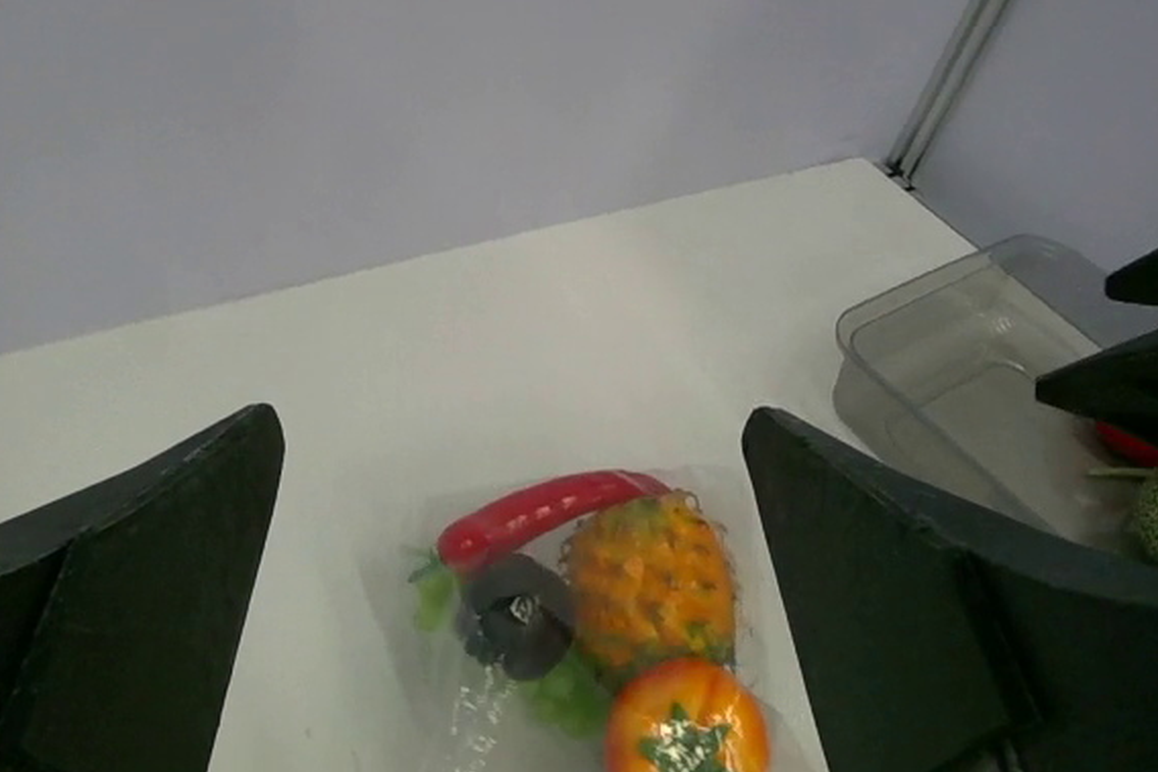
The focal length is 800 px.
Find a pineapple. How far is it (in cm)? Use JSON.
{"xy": [655, 579], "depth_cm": 43.2}
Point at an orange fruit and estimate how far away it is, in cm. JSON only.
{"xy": [683, 738], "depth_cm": 37.1}
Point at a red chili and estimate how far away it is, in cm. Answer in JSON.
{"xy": [549, 512], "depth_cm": 46.2}
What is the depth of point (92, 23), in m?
0.48
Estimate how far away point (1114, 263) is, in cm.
81.5
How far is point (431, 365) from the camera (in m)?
0.65
